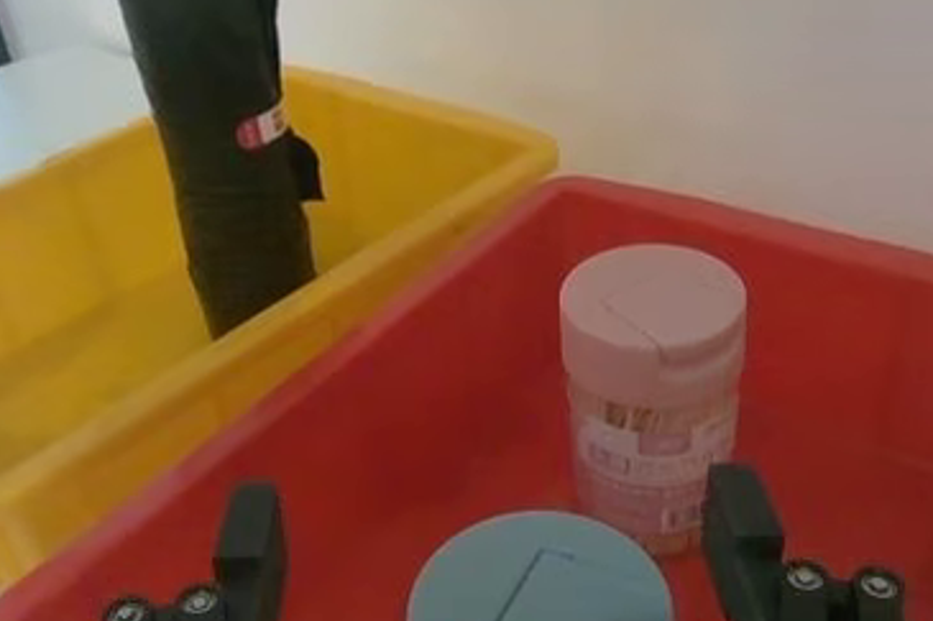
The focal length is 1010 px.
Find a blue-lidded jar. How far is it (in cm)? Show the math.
Location: (538, 612)
Opposite edges: (407, 610), (673, 614)
Apparent size = sqrt((673 - 407)^2 + (614 - 610)^2) = 266 px
Physical size ≈ 4.8 cm
Distance = focal length * physical size / apparent size = 1010 * 4.8 / 266 = 18.2 cm
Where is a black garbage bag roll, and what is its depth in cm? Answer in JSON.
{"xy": [213, 113], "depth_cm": 34.4}
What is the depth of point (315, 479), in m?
0.278
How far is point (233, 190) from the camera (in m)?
0.358
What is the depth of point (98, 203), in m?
0.420
